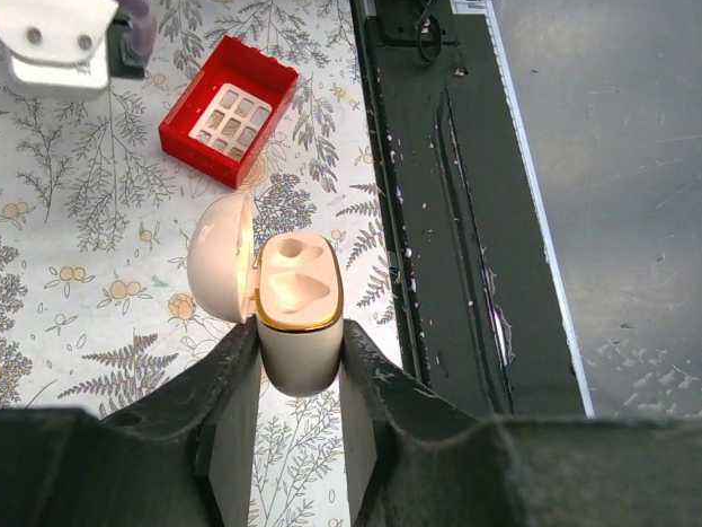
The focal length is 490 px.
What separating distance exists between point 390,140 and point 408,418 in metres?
0.357

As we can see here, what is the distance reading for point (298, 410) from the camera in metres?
0.328

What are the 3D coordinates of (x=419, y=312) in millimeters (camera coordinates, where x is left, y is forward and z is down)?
(-51, 372, 37)

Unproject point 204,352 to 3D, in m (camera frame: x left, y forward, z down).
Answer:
(0.100, 0.322, 0.061)

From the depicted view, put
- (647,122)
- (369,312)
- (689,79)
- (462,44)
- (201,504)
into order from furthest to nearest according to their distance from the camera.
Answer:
1. (689,79)
2. (647,122)
3. (462,44)
4. (369,312)
5. (201,504)

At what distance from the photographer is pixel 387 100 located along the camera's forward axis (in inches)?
16.52

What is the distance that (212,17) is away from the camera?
0.402 meters

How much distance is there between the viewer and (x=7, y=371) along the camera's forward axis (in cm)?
28.7

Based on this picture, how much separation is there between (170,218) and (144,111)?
0.300 feet

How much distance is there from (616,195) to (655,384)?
6.40 inches

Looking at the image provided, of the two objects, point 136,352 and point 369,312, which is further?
point 369,312

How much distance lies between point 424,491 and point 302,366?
2.83 inches

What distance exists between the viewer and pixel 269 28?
0.413 m

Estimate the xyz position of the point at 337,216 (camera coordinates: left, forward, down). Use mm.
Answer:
(11, 378, -37)

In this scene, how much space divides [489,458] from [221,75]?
397 mm

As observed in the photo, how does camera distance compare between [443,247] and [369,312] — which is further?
[443,247]

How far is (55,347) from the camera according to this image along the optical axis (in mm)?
298

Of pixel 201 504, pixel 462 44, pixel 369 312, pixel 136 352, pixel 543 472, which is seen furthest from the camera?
pixel 462 44

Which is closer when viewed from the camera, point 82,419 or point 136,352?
point 82,419

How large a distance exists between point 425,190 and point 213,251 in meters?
0.313

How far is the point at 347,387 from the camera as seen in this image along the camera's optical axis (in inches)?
4.38

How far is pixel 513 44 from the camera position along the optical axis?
18.63 inches

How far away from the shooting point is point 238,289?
0.354 ft
